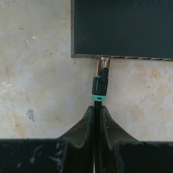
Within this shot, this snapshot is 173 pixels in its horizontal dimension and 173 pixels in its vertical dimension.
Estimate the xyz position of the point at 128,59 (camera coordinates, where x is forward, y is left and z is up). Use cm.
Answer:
(15.9, -4.4, 2.8)

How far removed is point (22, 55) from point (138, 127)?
0.442ft

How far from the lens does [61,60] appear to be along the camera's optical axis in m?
0.145

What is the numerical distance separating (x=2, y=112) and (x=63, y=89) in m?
0.053

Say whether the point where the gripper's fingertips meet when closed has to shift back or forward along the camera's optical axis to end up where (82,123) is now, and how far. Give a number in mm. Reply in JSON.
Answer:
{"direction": "back", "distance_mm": 50}

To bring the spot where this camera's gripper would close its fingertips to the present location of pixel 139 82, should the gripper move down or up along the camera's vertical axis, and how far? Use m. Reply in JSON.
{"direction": "up", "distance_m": 0.026}

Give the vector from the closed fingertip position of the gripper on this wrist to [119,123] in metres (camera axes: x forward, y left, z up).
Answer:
(0.012, -0.023, -0.017)

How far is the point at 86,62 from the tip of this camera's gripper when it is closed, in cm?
4.5

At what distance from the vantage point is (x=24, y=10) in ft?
0.447

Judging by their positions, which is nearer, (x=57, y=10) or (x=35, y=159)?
(x=35, y=159)

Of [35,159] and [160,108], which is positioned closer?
[35,159]

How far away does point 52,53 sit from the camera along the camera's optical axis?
0.143 meters

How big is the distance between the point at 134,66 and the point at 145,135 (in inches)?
3.07

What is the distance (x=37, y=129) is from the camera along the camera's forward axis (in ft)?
0.470

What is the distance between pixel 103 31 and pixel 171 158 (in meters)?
0.112

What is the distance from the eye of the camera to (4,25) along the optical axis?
13.4 centimetres

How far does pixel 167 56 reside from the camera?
140 mm

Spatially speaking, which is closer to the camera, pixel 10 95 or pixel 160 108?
pixel 10 95

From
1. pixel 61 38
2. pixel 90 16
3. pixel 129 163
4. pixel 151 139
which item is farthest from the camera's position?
pixel 151 139

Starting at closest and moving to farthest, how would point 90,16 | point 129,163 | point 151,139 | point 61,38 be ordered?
1. point 129,163
2. point 90,16
3. point 61,38
4. point 151,139

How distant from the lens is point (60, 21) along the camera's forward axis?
143 mm

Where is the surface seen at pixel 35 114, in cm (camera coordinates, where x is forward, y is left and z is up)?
(14.2, 4.5, -2.5)

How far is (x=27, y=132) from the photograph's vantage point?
14.2 cm

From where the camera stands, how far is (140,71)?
0.163 metres

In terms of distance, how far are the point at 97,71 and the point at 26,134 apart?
0.276ft

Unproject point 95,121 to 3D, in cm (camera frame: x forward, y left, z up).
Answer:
(10.3, -0.6, -2.3)

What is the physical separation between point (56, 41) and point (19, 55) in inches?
1.28
